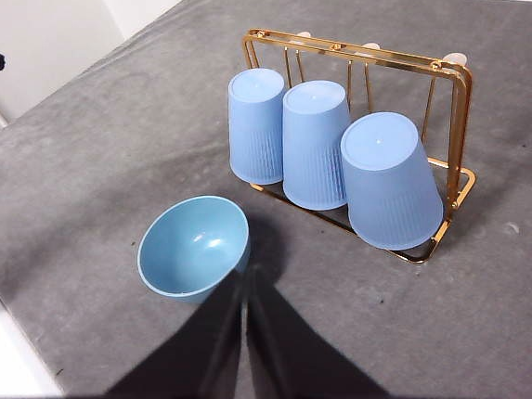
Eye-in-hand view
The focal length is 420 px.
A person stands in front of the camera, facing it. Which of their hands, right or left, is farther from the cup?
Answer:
right
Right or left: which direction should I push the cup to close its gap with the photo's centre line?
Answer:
left
